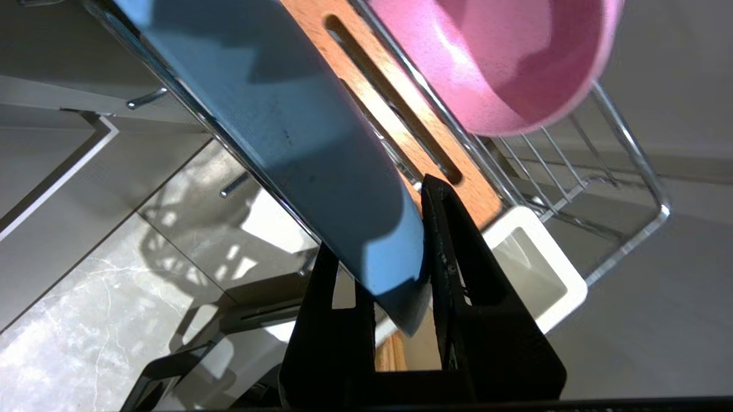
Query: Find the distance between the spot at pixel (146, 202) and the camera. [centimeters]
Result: Roughly 72.9 cm.
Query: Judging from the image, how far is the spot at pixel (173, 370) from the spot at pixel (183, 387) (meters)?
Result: Roughly 0.030 m.
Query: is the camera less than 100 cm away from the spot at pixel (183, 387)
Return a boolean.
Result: True
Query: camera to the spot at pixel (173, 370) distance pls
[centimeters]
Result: Roughly 56.9 cm.
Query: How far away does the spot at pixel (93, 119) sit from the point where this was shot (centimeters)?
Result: Roughly 32.4 cm.
